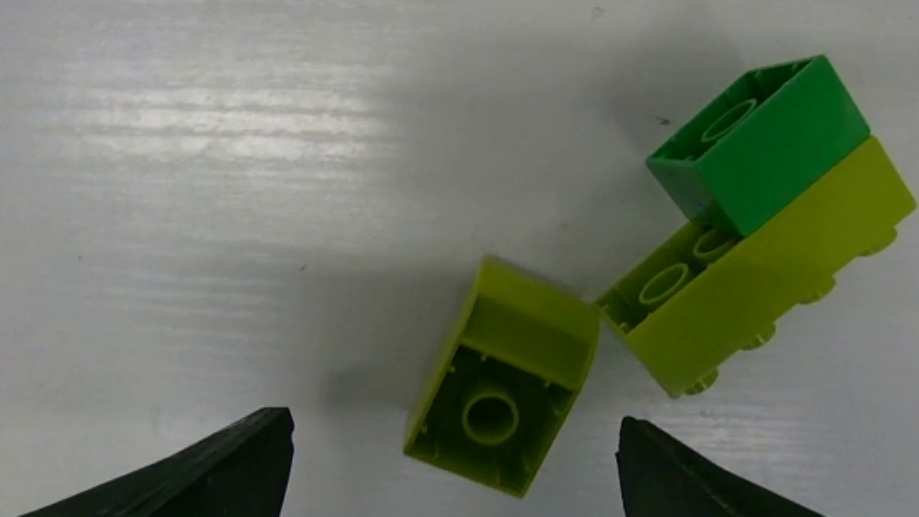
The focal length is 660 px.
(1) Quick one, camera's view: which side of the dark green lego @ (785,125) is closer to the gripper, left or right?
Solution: left
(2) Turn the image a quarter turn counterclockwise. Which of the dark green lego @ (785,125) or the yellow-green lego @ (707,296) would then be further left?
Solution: the dark green lego
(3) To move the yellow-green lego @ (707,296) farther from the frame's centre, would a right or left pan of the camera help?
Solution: left
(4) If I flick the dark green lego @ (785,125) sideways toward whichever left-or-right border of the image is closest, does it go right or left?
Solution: right
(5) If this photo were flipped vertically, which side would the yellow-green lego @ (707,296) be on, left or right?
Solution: right
